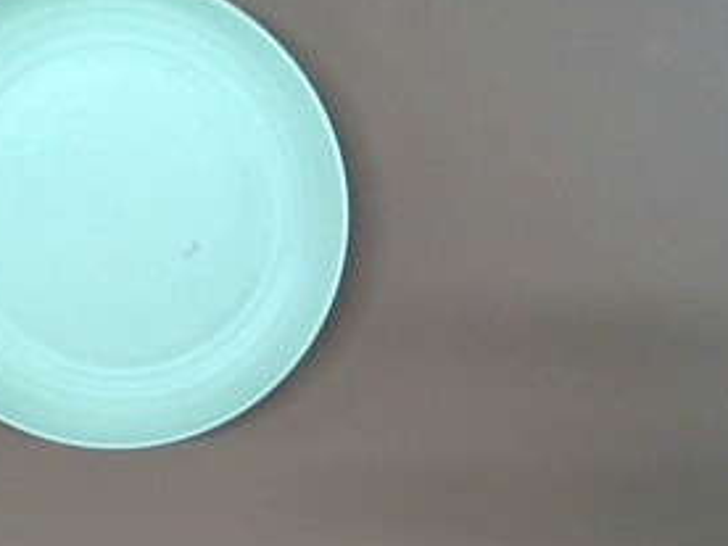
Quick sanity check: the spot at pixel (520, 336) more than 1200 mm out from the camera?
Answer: no
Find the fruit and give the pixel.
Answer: no fruit in view
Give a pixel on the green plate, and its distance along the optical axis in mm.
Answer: (104, 207), 492 mm
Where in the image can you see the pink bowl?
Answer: can't see any pink bowl
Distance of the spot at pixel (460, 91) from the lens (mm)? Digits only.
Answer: 507
